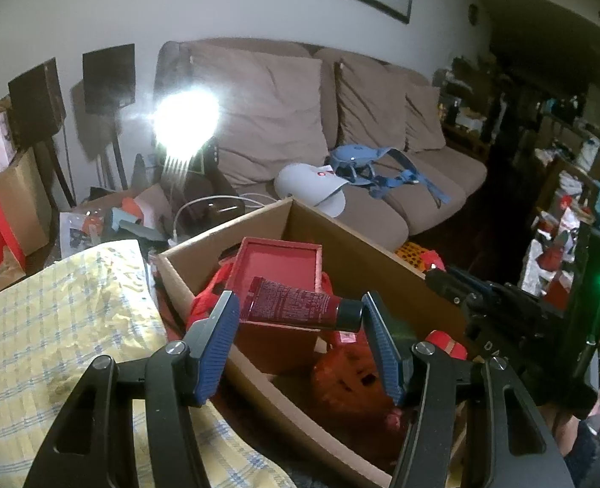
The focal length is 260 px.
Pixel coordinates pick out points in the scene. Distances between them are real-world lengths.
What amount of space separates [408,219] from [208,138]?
70.0 centimetres

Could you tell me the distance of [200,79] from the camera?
677 mm

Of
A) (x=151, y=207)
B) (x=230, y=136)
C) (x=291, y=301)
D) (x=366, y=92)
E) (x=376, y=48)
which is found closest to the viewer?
(x=291, y=301)

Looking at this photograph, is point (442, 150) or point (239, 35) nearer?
point (239, 35)

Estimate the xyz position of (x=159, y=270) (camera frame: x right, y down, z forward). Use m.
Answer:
(-0.175, 0.035, 0.295)

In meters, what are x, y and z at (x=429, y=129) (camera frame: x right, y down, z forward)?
(0.855, -0.736, 1.448)

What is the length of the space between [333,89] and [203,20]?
671 mm

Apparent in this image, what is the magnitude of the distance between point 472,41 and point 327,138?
292.3 cm

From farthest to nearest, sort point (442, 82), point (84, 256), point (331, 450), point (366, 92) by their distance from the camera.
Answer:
point (442, 82) → point (366, 92) → point (84, 256) → point (331, 450)

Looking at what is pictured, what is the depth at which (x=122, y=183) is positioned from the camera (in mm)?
831

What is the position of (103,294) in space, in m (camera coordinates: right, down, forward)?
(-0.246, 0.067, 0.257)

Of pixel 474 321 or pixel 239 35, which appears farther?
pixel 239 35

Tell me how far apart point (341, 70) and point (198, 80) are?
665 millimetres

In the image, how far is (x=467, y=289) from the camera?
0.546 feet

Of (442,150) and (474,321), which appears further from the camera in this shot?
(442,150)

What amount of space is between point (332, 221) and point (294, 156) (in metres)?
0.59

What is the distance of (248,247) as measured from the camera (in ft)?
1.02

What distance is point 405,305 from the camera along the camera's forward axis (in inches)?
13.34

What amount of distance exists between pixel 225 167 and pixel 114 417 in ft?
2.60

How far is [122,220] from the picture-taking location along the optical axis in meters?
0.53

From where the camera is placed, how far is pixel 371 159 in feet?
3.14

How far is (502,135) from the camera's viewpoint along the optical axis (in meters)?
2.60

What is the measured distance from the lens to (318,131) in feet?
3.22
